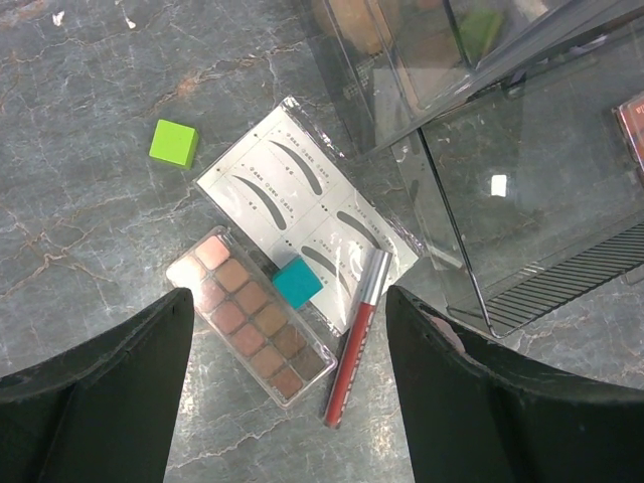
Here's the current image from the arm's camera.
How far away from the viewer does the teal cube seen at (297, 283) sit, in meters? 0.287m
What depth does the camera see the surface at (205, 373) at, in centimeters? 30.2cm
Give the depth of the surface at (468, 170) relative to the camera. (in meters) 0.336m
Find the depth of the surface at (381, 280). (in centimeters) 31.4cm
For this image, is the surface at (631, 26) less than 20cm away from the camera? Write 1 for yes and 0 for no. 0
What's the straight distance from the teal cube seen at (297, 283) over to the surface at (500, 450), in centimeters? 22.3cm
